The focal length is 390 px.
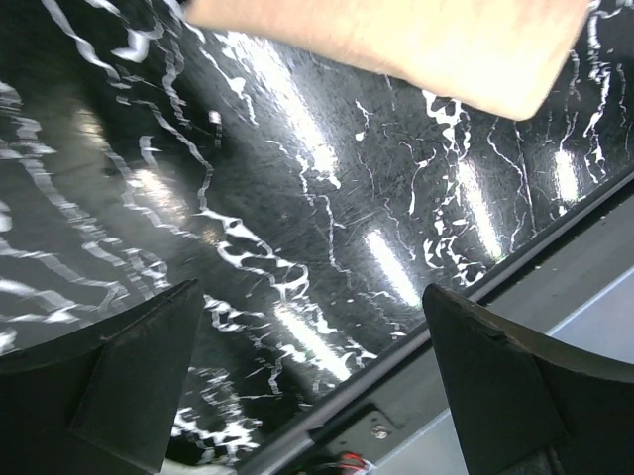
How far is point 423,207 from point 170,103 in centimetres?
19.0

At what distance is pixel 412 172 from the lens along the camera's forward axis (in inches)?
10.88

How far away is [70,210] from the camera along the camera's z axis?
204 millimetres

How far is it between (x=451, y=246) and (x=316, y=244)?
12.6 centimetres

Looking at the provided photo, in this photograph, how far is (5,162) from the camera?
0.183 meters

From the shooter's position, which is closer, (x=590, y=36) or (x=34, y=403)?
(x=34, y=403)

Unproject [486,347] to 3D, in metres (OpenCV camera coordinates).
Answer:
(0.044, 0.028, 0.100)

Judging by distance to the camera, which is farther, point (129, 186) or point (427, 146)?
point (427, 146)

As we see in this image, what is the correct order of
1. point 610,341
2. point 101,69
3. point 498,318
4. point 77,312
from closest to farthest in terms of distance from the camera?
point 498,318 → point 101,69 → point 77,312 → point 610,341

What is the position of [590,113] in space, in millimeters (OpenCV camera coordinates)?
(225, -106, 315)

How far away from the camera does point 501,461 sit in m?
0.092

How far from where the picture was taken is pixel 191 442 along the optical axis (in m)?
0.324

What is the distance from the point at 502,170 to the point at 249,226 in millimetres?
208

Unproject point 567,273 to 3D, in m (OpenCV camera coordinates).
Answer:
(0.269, 0.035, 0.414)

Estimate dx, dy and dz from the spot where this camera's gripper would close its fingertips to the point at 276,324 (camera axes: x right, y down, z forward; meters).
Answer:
(-0.030, 0.044, 0.147)

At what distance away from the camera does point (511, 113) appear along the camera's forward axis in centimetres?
25.3

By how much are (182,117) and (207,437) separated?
0.267m

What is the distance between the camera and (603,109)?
31.9 cm

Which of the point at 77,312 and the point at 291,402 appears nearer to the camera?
the point at 77,312

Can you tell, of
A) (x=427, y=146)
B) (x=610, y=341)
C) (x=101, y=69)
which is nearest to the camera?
(x=101, y=69)

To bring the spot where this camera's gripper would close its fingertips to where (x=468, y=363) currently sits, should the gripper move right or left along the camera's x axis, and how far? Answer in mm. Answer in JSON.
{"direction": "right", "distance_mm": 46}

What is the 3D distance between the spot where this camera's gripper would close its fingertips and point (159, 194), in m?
0.120

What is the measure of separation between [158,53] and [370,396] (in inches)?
13.63

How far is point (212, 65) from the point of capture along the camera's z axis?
0.197 metres

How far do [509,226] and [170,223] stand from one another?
284 mm

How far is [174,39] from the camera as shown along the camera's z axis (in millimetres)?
185

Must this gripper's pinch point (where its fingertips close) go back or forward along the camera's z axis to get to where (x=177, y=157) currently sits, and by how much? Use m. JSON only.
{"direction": "forward", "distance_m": 0.063}
